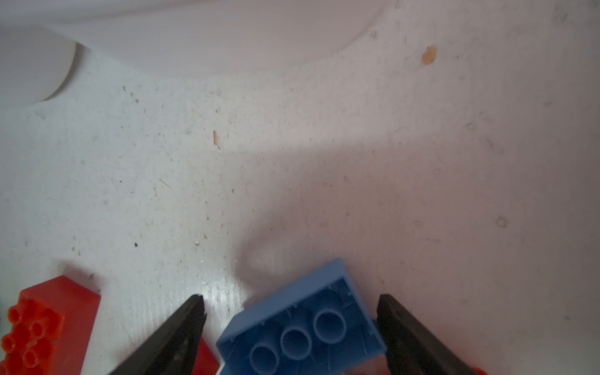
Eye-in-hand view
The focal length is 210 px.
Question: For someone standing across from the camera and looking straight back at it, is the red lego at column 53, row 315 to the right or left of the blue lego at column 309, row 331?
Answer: right

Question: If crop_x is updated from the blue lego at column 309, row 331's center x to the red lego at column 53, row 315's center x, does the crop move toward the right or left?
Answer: left

